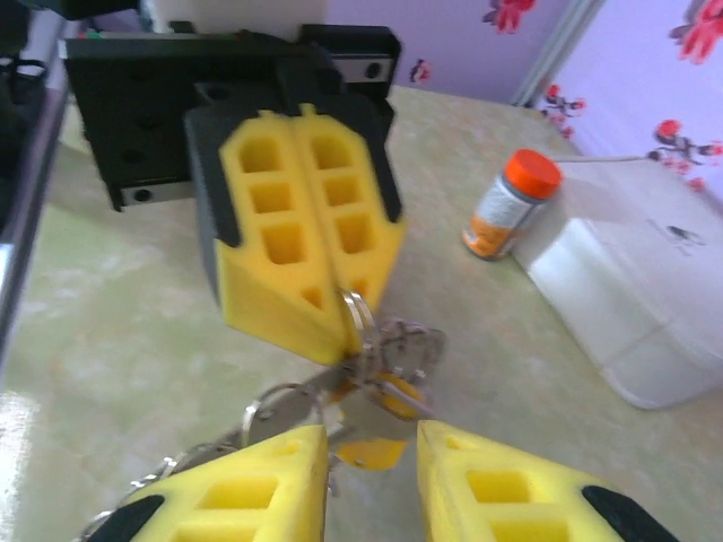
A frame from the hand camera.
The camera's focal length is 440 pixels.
Would you disagree or agree that, from the camera's view, the bottle at pixel [531, 177] is not on the gripper's left?
1: disagree 2: agree
2
Moving the bottle at pixel [531, 177] which way, left or right, would make it less off-centre in the picture?
1: left 2: right
1
If a crop mistakenly cut the white case at pixel [621, 253] out of the photo, which half was removed, right or left?
1: right 2: left
1
In a horizontally flipped print of this photo, which half, left or right, should you tell a friend to check for the white case at pixel [621, 253]?
1: right 2: left
2
